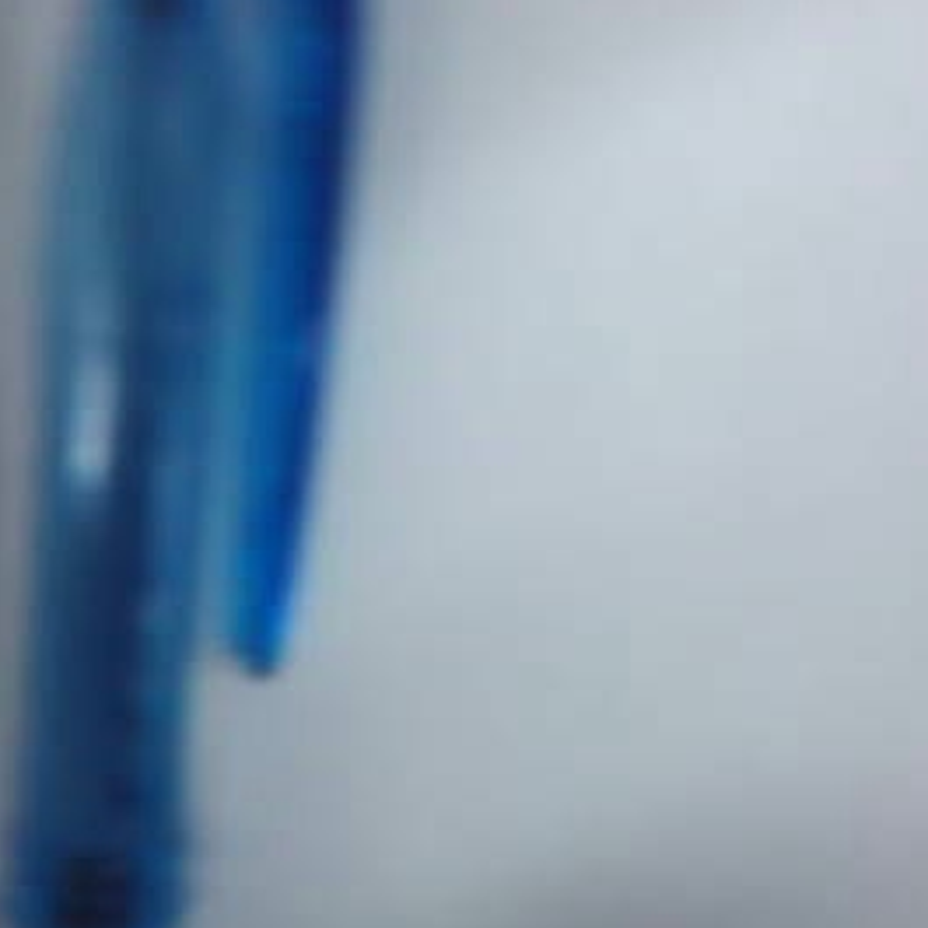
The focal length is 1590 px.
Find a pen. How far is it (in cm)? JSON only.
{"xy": [194, 169], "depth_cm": 7.8}
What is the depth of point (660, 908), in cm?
9.7
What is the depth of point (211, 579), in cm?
8.9
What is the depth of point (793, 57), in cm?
7.9
